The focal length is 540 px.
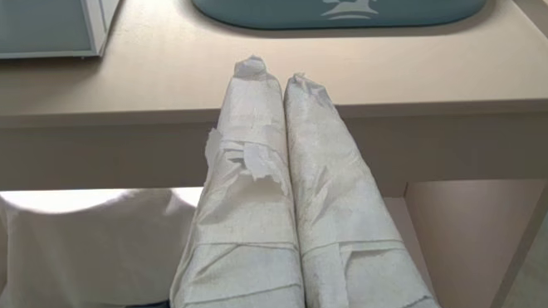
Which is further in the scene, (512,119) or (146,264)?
(146,264)

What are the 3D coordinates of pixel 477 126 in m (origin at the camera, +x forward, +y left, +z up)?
(0.494, -0.179, 0.024)

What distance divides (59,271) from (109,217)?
0.393 ft

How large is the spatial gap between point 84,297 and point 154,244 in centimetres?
14.4

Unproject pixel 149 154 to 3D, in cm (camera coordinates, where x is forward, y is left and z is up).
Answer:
(49.1, 11.3, -0.1)

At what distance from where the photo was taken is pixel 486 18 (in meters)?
0.573

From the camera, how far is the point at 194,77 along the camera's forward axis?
494 mm

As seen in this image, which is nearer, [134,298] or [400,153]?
[400,153]

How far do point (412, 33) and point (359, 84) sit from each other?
0.109 meters

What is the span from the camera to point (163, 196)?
71.9 centimetres

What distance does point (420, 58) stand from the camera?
20.46 inches

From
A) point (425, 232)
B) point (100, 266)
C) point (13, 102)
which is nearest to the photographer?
point (13, 102)

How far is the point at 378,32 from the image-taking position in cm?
55.5

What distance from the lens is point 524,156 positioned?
1.737 ft

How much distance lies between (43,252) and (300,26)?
471 millimetres

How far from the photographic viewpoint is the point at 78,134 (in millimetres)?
470

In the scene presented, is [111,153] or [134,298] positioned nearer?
[111,153]

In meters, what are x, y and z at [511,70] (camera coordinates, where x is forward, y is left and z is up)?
(0.505, -0.213, 0.075)

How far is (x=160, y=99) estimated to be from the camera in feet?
1.539

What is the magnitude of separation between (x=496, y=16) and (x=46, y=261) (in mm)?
644

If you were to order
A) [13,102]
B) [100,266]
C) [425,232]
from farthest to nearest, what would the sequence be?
[425,232], [100,266], [13,102]

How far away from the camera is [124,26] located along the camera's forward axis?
55.8 cm

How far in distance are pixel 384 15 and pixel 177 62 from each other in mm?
214
